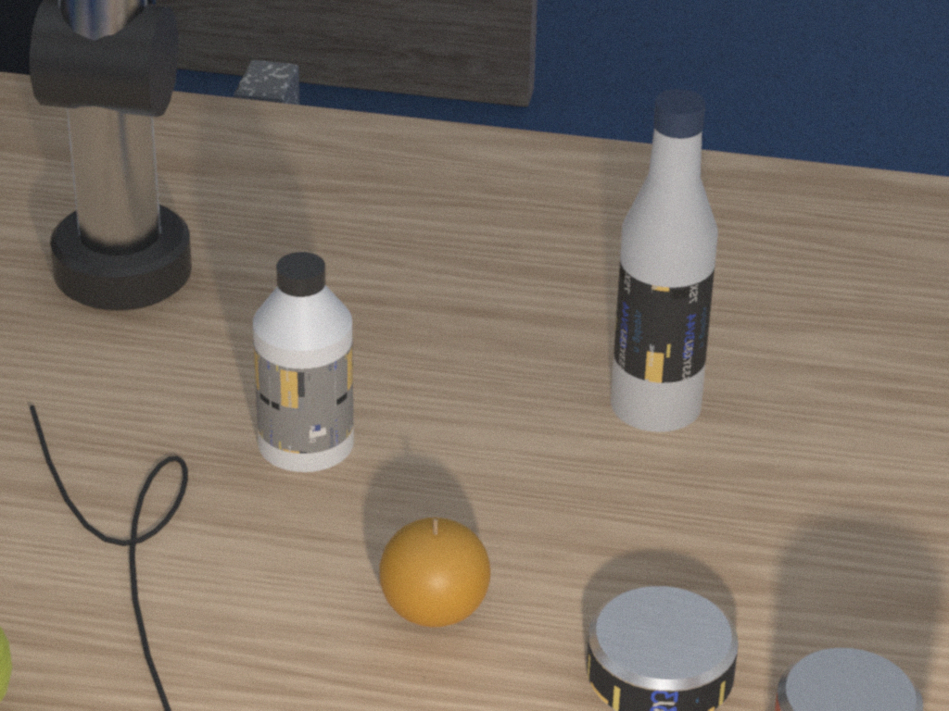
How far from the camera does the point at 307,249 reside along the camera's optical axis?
1739 mm

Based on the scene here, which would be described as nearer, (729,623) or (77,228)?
(729,623)

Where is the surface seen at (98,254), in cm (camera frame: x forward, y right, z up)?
(166.7, -25.8, 7.0)

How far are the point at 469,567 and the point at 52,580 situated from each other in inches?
10.09

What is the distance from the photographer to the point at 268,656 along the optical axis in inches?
55.25

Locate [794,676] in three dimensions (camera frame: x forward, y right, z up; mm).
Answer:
(1242, 164, -164)

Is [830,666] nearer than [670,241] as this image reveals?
Yes

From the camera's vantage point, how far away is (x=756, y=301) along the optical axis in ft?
5.570

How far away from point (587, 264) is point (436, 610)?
16.16 inches

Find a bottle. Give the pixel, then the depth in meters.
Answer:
(665,278), 1.505 meters

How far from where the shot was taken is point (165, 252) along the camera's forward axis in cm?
167.1

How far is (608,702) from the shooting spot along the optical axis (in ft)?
4.491

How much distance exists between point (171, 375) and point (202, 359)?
2.6 centimetres

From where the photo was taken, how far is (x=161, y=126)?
1.870 metres

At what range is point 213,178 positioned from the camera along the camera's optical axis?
1.812m

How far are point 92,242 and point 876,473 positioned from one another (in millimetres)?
553

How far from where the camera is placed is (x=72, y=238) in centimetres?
168.2

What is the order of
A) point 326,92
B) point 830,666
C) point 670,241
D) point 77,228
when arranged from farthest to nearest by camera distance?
1. point 326,92
2. point 77,228
3. point 670,241
4. point 830,666
